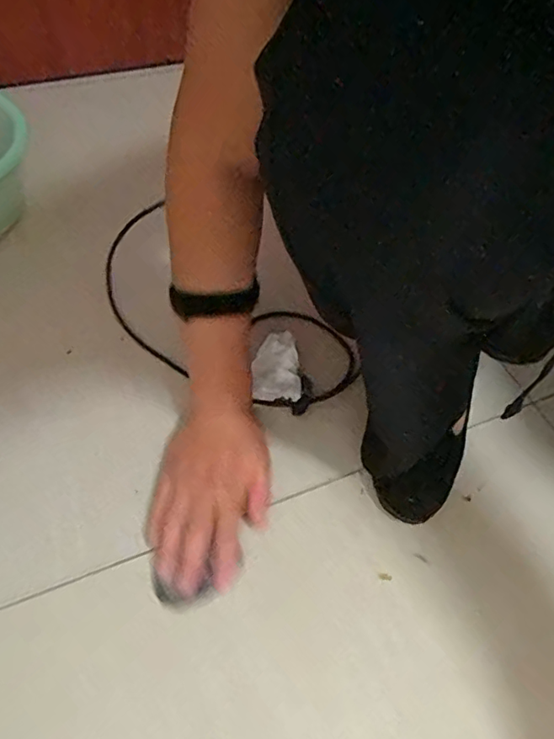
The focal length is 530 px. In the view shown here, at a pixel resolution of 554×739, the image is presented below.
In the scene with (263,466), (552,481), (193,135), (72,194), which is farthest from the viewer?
(72,194)

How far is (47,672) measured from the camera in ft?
1.346

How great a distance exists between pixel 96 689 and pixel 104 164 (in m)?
0.642

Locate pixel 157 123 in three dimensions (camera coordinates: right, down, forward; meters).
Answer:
(-0.174, -0.360, 0.782)

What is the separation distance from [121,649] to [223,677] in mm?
83

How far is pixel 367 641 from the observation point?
44.2 cm

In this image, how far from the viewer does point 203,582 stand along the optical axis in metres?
0.444

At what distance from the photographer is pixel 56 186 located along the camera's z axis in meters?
0.713

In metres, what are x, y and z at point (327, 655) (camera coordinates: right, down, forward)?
(0.041, 0.231, 0.433)

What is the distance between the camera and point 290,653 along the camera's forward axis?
0.430 metres

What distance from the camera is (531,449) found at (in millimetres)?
555

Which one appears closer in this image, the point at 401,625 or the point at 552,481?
the point at 401,625

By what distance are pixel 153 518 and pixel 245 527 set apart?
0.081 meters

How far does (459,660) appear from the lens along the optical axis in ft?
1.470

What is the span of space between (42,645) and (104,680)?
0.057 metres

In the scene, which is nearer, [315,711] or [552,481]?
[315,711]

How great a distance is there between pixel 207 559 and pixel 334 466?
0.479 feet

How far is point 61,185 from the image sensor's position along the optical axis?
2.351 feet

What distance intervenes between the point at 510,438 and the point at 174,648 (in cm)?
38.1

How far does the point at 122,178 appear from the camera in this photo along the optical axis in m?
0.762

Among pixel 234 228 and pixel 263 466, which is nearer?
pixel 234 228

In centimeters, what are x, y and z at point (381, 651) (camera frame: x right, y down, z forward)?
(8.6, 23.3, 44.0)

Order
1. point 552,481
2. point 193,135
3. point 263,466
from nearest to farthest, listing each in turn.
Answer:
1. point 193,135
2. point 263,466
3. point 552,481
